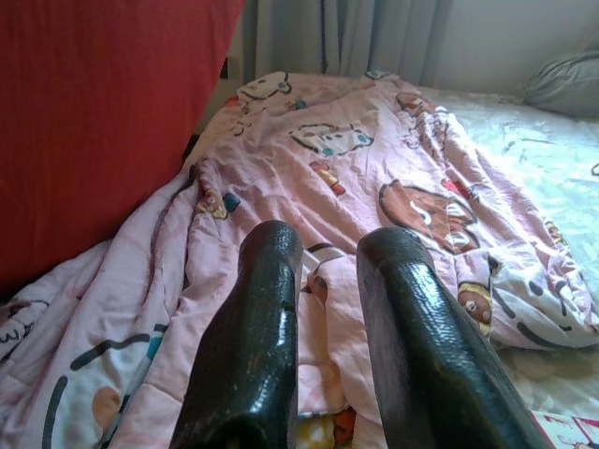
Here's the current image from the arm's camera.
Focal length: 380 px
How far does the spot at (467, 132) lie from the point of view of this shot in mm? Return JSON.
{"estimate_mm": 1092}
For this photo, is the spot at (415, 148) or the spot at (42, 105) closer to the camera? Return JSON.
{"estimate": "spot at (42, 105)"}
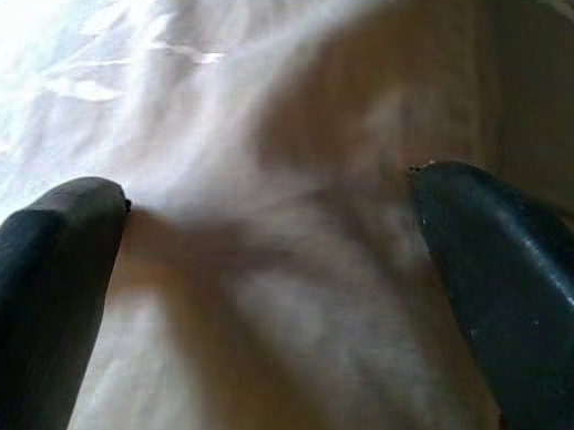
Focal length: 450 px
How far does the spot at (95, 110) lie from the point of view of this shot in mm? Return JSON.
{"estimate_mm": 140}
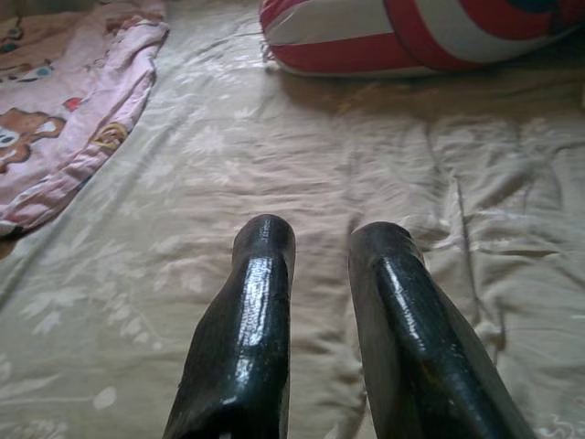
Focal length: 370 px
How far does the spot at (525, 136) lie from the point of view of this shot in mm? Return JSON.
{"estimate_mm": 556}
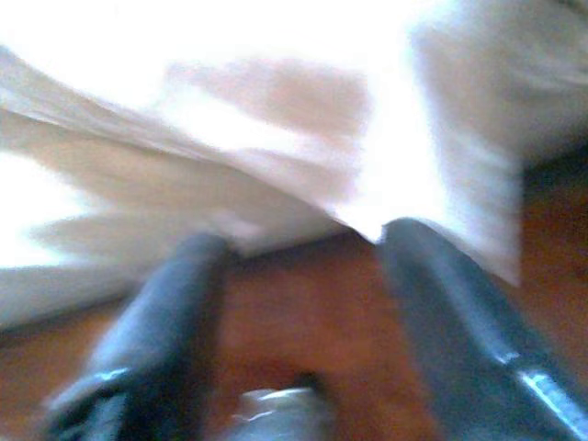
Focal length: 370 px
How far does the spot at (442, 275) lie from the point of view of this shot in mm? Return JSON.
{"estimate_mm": 71}
